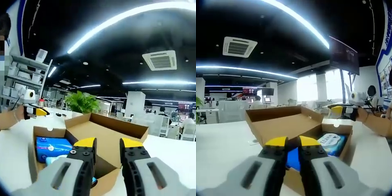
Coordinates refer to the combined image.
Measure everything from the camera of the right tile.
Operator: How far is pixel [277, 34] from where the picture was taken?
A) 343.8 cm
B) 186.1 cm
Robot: B
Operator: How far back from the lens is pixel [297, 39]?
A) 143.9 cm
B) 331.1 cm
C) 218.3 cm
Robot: C
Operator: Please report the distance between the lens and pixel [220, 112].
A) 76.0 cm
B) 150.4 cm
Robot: A
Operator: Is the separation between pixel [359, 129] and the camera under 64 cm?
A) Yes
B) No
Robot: A
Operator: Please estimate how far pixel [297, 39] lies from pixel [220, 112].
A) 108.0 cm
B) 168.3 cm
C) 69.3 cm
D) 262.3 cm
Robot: D
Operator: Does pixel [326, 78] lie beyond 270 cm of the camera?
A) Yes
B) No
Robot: A
